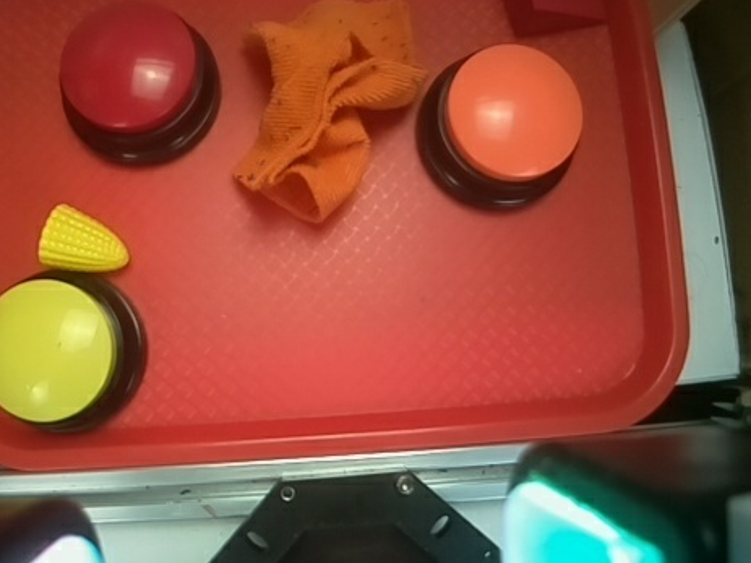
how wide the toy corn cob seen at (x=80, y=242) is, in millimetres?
Maybe 29 millimetres.
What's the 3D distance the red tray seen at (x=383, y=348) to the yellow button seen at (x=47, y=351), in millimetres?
Around 170 millimetres, point to point.
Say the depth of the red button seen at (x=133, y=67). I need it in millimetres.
262 millimetres.
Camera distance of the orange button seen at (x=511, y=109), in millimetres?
It's about 260 millimetres away.
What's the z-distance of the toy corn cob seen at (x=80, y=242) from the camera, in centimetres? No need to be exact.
Maybe 27 centimetres.
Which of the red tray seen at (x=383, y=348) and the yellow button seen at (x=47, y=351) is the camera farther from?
The farther one is the red tray.
